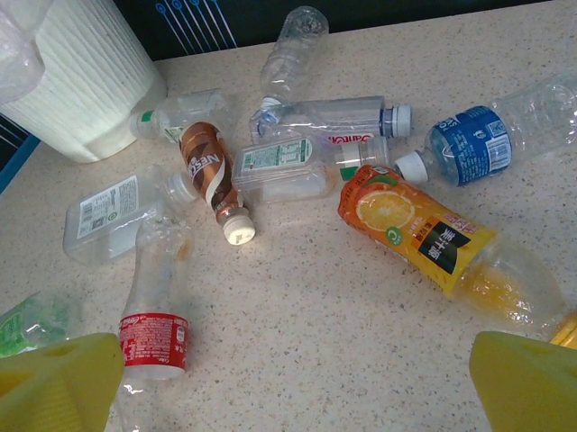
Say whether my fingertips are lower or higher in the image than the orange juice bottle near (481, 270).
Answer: Lower
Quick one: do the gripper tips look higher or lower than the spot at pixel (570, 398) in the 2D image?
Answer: Higher
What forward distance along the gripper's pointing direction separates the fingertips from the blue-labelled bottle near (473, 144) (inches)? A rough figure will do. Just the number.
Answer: 9
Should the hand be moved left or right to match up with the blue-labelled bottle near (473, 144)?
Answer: right
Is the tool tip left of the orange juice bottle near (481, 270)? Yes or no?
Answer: Yes
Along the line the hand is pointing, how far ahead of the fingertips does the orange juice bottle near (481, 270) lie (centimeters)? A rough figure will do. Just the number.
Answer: 13
